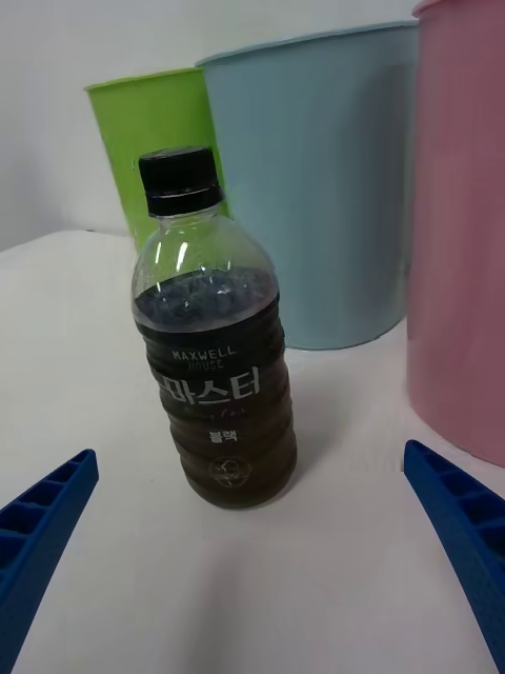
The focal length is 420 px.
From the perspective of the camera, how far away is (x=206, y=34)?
1.505 ft

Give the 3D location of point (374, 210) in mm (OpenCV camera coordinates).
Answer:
(90, -93, 295)

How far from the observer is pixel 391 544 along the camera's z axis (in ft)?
0.666

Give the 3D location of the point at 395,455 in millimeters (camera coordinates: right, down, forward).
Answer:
(89, 70, 250)

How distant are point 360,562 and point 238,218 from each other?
25.2 cm

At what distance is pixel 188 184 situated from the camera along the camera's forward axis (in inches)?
6.15

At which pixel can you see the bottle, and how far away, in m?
[215, 337], 0.169 m

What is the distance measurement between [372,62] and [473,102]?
114mm

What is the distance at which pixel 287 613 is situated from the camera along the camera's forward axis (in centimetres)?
18.3

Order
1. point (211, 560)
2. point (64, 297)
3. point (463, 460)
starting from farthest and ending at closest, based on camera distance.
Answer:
point (64, 297)
point (463, 460)
point (211, 560)

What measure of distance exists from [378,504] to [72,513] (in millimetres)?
164

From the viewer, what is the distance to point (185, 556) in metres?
0.213

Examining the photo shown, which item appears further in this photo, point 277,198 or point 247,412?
point 277,198

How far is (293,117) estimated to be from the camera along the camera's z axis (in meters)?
0.262

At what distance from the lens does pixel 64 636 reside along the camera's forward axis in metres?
0.188

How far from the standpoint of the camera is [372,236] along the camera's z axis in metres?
0.306

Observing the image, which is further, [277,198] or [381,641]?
[277,198]

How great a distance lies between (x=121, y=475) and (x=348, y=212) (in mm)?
236
